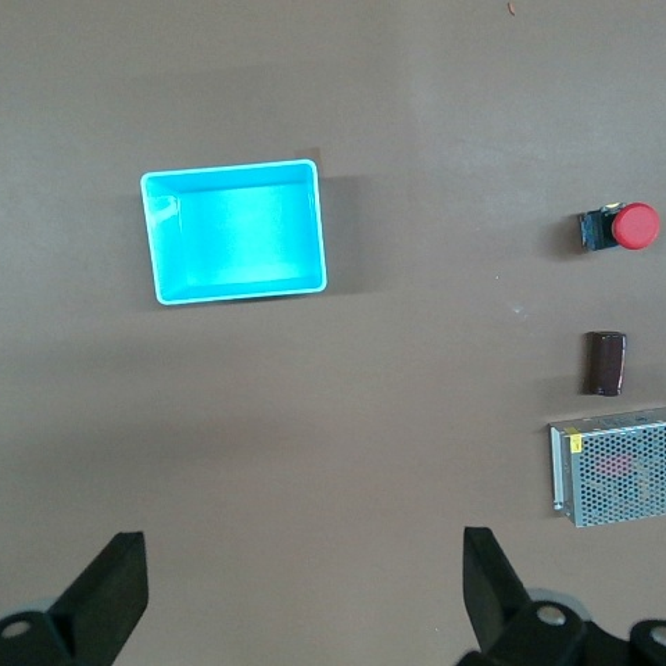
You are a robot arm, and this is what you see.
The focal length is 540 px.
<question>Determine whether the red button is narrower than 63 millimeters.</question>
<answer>yes</answer>
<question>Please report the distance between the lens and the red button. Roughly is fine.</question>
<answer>448 millimeters</answer>
